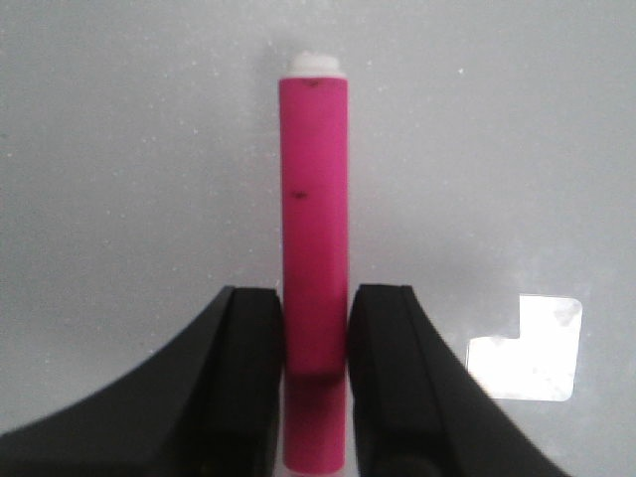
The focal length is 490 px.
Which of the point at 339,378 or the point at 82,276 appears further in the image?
the point at 82,276

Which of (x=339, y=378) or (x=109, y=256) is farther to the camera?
(x=109, y=256)

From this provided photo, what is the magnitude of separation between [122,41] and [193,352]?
79mm

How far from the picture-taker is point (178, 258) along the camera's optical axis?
13.0 centimetres

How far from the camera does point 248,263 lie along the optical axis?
0.426ft

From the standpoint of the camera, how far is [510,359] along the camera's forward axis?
0.137 meters

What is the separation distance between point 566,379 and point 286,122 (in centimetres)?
10.7

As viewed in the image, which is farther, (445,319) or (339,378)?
(445,319)

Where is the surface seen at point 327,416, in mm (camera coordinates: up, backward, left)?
(-46, -111, -2)

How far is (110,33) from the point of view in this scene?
11.9 centimetres

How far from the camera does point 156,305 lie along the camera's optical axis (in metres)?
0.133

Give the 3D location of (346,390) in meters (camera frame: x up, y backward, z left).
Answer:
(-0.041, -0.115, -0.006)

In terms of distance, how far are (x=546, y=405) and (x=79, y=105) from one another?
14.9 centimetres

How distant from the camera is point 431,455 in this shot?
0.236ft

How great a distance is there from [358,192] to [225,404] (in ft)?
0.219

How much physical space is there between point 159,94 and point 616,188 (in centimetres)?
12.1

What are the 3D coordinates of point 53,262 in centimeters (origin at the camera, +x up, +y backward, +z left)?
(-1.2, -13.2, 7.1)

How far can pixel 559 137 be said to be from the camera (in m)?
0.128

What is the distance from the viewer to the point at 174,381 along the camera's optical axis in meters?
0.076

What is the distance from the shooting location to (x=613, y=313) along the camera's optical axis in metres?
0.135
